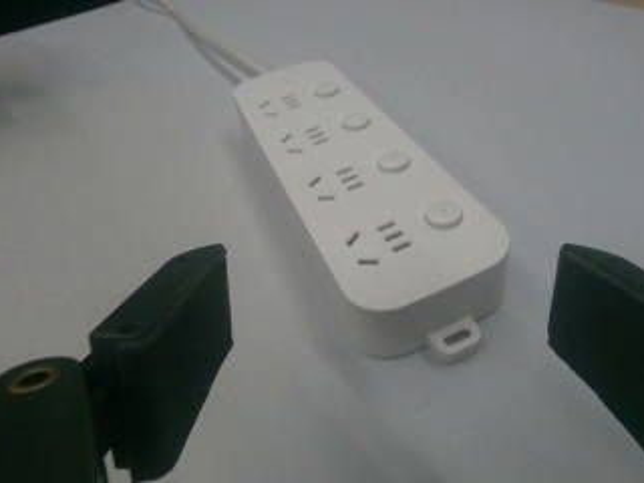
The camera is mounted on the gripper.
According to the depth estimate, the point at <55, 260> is 9.3 inches from the camera.
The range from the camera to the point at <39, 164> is 12.1 inches.
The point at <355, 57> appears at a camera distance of 14.0 inches.
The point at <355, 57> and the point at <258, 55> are 3.5 inches apart.
